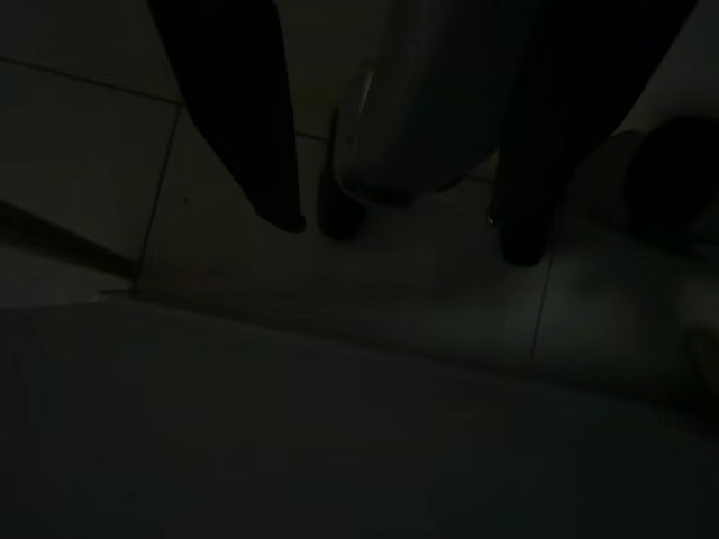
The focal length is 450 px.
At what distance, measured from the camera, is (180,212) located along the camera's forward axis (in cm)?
58.6

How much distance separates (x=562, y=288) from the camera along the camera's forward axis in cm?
62.6

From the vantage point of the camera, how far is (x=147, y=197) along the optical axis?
0.58 metres

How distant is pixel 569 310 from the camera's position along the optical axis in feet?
2.06

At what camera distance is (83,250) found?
49.1 centimetres

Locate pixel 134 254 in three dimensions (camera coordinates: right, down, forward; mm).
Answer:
(-295, -30, 579)

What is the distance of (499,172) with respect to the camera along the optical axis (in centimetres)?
9.6

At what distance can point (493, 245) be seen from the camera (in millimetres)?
617

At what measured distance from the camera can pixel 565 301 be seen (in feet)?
2.06

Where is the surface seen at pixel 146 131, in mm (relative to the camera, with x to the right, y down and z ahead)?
(-282, -193, 584)

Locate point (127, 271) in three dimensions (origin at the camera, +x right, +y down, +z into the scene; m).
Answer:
(-0.299, -0.008, 0.570)

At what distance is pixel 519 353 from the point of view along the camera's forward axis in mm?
620
